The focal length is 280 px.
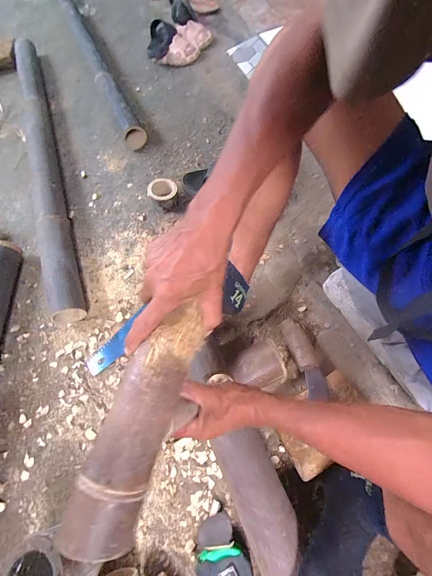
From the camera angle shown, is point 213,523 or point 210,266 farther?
point 213,523

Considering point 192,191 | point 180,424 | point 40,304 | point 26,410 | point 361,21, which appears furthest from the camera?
point 192,191

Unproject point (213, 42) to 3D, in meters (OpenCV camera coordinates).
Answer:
(-0.010, -0.916, 1.060)

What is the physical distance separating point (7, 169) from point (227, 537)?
3.579ft

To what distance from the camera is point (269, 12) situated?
1.036 m

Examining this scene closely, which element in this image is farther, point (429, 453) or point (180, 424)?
point (180, 424)

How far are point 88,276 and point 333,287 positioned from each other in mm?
573

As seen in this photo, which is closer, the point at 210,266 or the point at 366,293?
the point at 210,266

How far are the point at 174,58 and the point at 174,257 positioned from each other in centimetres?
106.6

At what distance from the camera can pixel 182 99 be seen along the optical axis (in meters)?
0.954

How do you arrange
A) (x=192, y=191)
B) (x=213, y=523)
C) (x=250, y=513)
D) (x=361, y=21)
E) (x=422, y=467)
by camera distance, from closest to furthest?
(x=361, y=21)
(x=422, y=467)
(x=250, y=513)
(x=213, y=523)
(x=192, y=191)

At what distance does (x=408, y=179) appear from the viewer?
373mm

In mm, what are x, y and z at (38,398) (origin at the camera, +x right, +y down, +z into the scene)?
(-374, 233, 598)

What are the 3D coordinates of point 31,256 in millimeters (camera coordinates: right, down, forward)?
(-484, -83, 745)

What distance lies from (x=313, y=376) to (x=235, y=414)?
0.242 metres

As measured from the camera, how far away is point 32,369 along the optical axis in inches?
24.55

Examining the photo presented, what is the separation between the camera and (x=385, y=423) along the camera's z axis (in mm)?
280

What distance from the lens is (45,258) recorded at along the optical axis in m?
0.638

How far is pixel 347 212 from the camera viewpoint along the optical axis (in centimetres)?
43.8

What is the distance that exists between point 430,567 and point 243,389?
0.258 m

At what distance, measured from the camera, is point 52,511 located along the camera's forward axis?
50.8 cm

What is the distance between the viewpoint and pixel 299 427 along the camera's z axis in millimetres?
313

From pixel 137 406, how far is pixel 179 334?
0.266 feet
